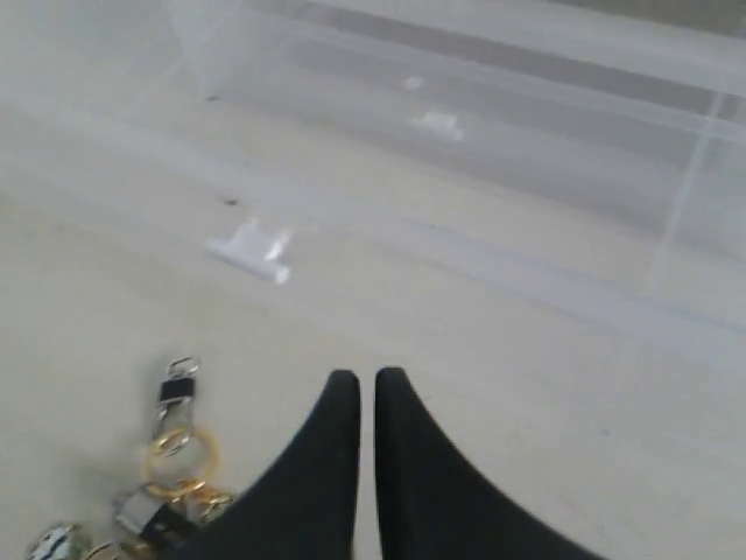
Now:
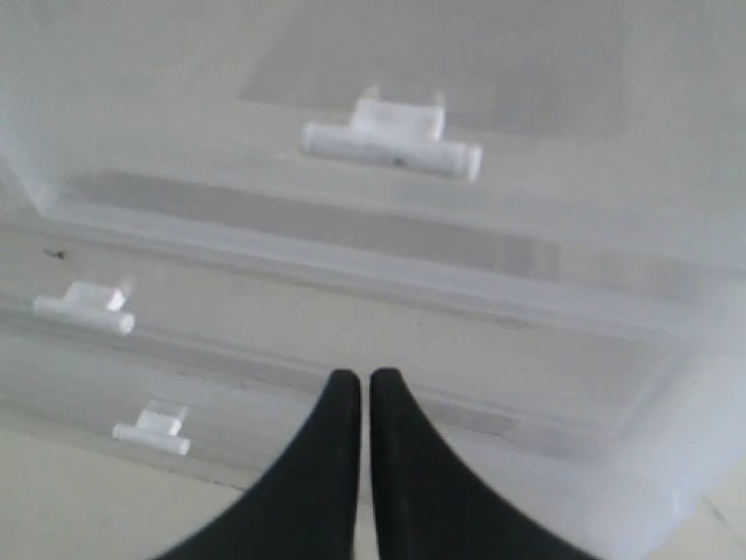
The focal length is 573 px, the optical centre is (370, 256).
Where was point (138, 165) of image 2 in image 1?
out of view
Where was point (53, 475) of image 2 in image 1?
[339, 172]
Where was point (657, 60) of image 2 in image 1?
out of view
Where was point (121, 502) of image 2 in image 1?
[388, 192]
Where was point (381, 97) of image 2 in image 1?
out of view
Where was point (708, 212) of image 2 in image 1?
out of view
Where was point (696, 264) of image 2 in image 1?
out of view
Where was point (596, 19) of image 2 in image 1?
out of view
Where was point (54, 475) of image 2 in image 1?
[340, 172]
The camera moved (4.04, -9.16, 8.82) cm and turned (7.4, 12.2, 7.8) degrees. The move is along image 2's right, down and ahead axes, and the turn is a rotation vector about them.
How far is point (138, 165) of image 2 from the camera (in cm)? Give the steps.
In image 1: out of view, so can't triangulate
Depth by eye: about 14.1 cm
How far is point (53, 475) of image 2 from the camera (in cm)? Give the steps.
In image 1: (339, 172)
Lens distortion: small
Corrected for the turn = (339, 172) rotated by (-7.4, -12.2, -7.8) degrees = (208, 259)
Shift in y = 259 - 475 = -216 px
Pixels from centre = 259 - 256 = 3 px
Depth = (focal length * move down - pixels from centre * move ahead) / shift = (573 * (-9.16) - 3 * 8.82) / (-216) = (-5248.68 - 26.46) / (-216) = -5275.14 / (-216) = 24.4 cm
